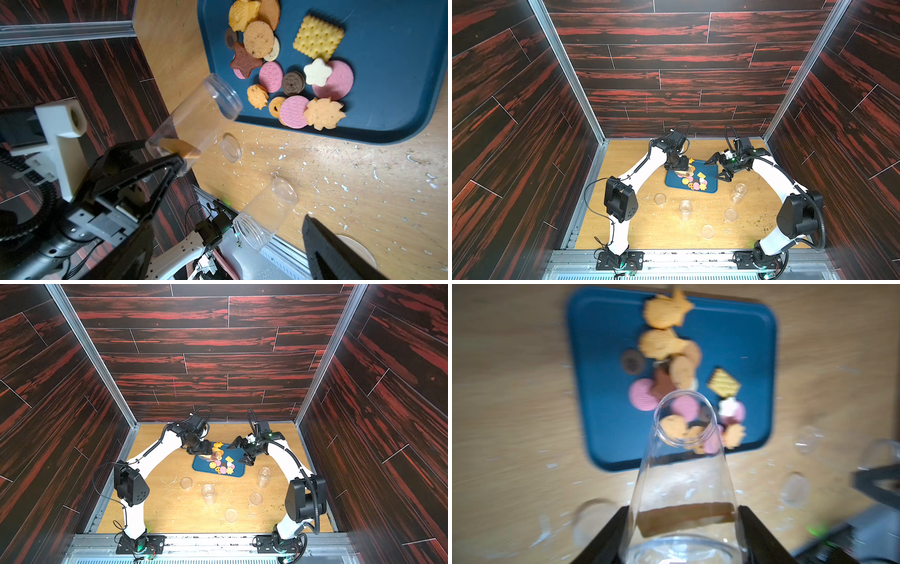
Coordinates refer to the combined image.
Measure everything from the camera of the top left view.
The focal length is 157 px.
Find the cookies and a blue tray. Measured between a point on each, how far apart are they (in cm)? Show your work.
Cookies: at (290, 79), depth ~ 21.3 cm
Blue tray: at (387, 47), depth ~ 14.3 cm
Gap in the image plane ~ 6.0 cm
Depth gap = 21.3 - 14.3 = 7.0 cm
Distance = sqrt(gap in the image plane**2 + depth gap**2) = sqrt(6.0**2 + 7.0**2) = 9.2 cm
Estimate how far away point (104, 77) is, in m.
0.624
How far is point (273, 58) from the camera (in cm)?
22.5
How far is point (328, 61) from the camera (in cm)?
17.7
